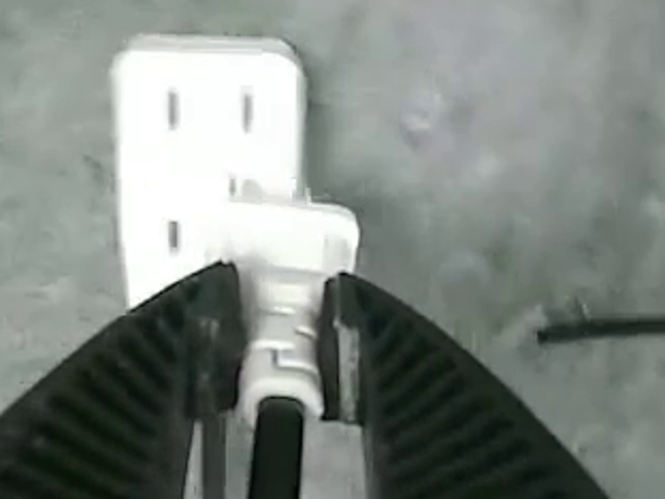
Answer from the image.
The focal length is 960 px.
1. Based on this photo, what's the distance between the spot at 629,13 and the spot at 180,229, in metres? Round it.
0.09 metres.
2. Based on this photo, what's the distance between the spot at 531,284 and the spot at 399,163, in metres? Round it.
0.04 metres.
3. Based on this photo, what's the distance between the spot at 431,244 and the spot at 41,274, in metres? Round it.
0.08 metres.
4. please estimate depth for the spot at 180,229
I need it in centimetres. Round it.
16 centimetres.
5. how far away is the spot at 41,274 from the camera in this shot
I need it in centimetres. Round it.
19 centimetres.
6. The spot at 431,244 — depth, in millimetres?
191 millimetres.
